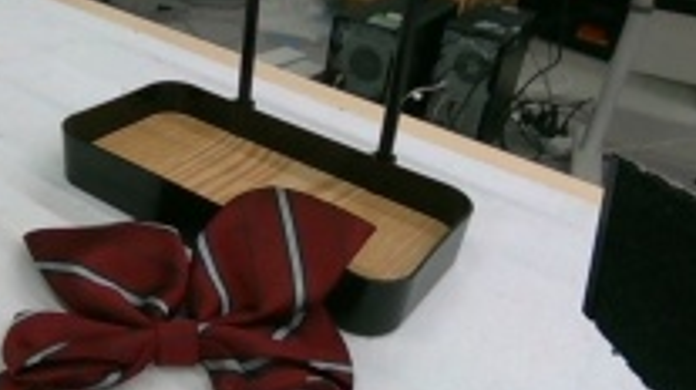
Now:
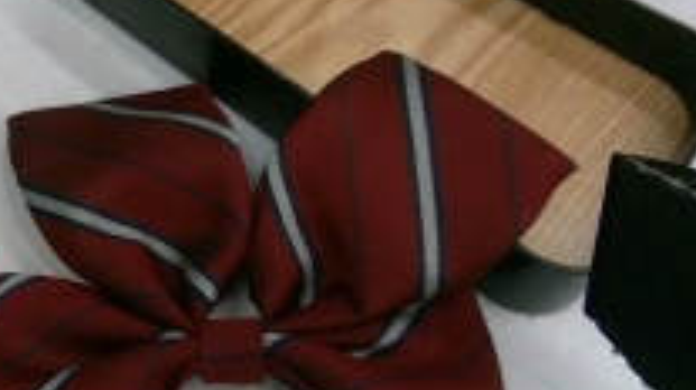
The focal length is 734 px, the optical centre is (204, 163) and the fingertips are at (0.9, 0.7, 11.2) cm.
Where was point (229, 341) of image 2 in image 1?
[176, 331]
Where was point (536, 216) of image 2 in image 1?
[355, 254]
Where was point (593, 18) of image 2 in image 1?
[393, 187]
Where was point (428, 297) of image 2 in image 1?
[299, 305]
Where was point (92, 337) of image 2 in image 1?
[86, 337]
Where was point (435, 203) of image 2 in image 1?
[298, 252]
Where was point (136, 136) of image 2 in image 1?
[113, 232]
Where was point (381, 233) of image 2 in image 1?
[268, 269]
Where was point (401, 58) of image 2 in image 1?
[275, 187]
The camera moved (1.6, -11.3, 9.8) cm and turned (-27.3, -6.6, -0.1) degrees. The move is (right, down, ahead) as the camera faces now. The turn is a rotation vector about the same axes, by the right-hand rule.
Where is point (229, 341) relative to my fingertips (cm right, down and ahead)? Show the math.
Same point in image 1: (176, 331)
Lens distortion: small
Corrected for the turn = (176, 331) rotated by (27.3, 6.6, 0.1) degrees = (262, -26)
Parallax in y = -26 - 341 = -367 px
Pixels from centre = -26 - 163 = -189 px
Depth = (focal length * move down - pixels from centre * move ahead) / parallax = (734 * (-11.3) - (-189) * 9.8) / (-367) = (-8294.2 - (-1852.2)) / (-367) = -6442 / (-367) = 17.6 cm
Right of the camera = (x - centre x) * depth / focal length = (229 - 204) * 17.6 / 734 = 0.6 cm
Down from the camera = (y - centre y) * depth / focal length = (341 - 163) * 17.6 / 734 = 4.3 cm
Offset = (right, down, depth) - fingertips = (0.6, 4.3, 17.6) - (0.9, 0.7, 11.2) = (-0.3, 3.6, 6.4) cm
Between the fingers? no
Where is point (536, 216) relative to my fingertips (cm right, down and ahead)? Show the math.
Same point in image 1: (355, 254)
Lens distortion: small
Corrected for the turn = (355, 254) rotated by (27.3, 6.6, 0.1) degrees = (459, -111)
Parallax in y = -111 - 216 = -327 px
Pixels from centre = -111 - 163 = -274 px
Depth = (focal length * move down - pixels from centre * move ahead) / parallax = (734 * (-11.3) - (-274) * 9.8) / (-327) = (-8294.2 - (-2685.2)) / (-327) = -5609 / (-327) = 17.2 cm
Right of the camera = (x - centre x) * depth / focal length = (536 - 204) * 17.2 / 734 = 7.8 cm
Down from the camera = (y - centre y) * depth / focal length = (216 - 163) * 17.2 / 734 = 1.2 cm
Offset = (right, down, depth) - fingertips = (7.8, 1.2, 17.2) - (0.9, 0.7, 11.2) = (6.9, 0.5, 6.0) cm
Between the fingers? no
